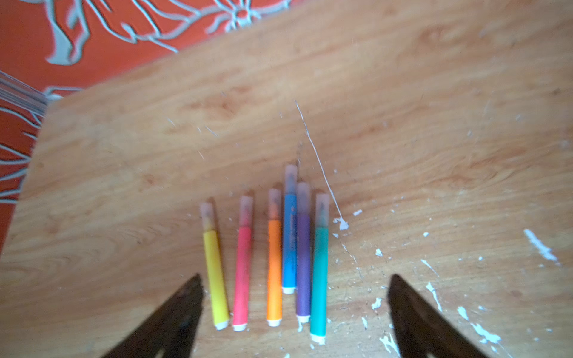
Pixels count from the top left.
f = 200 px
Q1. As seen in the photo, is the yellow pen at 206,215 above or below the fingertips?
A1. The yellow pen at 206,215 appears above the fingertips in the photo.

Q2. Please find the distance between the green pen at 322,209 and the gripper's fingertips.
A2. About 14.7 cm straight-line.

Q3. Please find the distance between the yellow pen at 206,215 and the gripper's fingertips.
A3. About 19.9 cm straight-line.

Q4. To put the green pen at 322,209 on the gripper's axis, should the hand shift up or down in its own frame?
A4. To aim directly at the green pen at 322,209, the end effector must shift, in its own frame, down.

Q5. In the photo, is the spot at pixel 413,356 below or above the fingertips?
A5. In the photo, the spot at pixel 413,356 is below the fingertips.

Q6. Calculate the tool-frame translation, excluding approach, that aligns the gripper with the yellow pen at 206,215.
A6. Move the gripper 10.7 cm to the left and 7.6 cm down.

